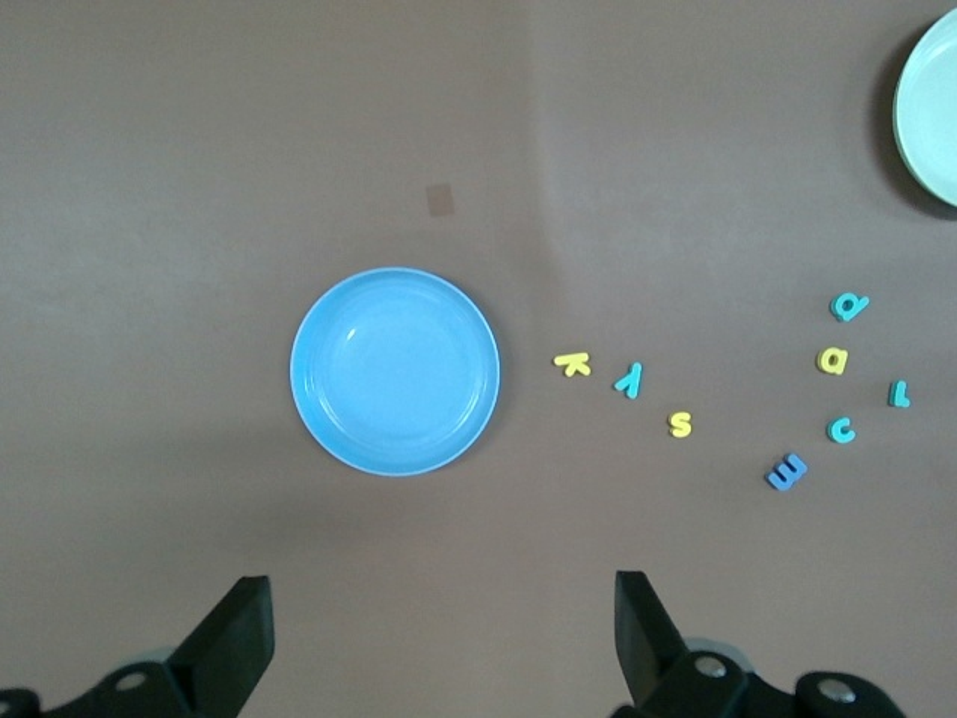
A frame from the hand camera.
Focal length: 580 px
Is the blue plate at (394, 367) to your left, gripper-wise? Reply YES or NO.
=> YES
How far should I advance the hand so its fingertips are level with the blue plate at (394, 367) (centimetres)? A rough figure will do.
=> About 40 centimetres, forward only.
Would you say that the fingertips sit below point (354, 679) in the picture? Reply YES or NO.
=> NO.
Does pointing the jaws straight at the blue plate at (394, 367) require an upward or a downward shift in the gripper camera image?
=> That's a move up.
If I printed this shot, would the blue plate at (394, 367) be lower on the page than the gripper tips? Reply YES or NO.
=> NO.
